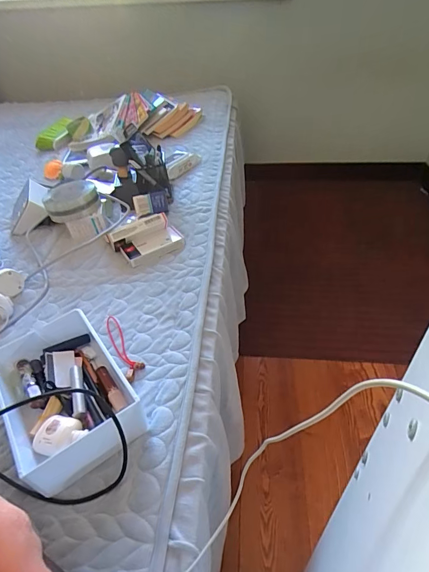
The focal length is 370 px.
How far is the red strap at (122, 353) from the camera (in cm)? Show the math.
Opposite edges: (108, 315), (135, 377)
Real span ≈ 10.7 cm
Span in the image = sqrt((135 - 108)^2 + (377 - 315)^2) = 68 px
Distance from the camera = focal length * real span / span in the image = 370 * 10.7 / 68 = 58.2 cm
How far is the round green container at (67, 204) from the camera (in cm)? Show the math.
Opposite edges: (44, 208), (98, 192)
Real span ≈ 12.9 cm
Span in the image = sqrt((98 - 44)^2 + (208 - 192)^2) = 56 px
Distance from the camera = focal length * real span / span in the image = 370 * 12.9 / 56 = 85.2 cm
